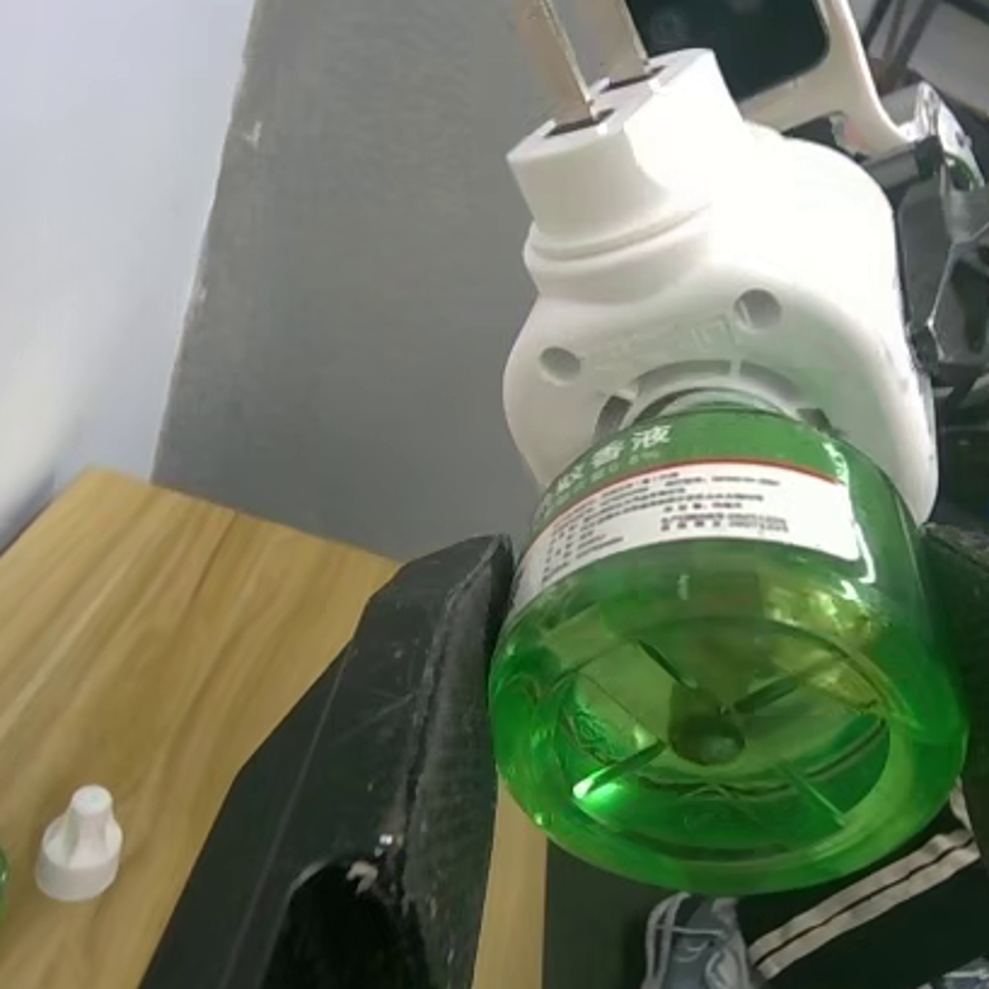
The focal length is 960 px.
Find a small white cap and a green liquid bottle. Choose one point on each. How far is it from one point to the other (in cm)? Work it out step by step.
Small white cap: at (81, 842), depth: about 34.0 cm
Green liquid bottle: at (709, 680), depth: about 8.5 cm
Offset across the image: about 23.4 cm
Depth offset = 34.0 - 8.5 = 25.5 cm
Total distance = sqrt(offset across the image^2 + depth offset^2) = sqrt(23.4^2 + 25.5^2) = 34.6 cm
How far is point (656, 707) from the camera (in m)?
0.088
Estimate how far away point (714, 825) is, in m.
0.094
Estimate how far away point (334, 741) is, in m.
0.065
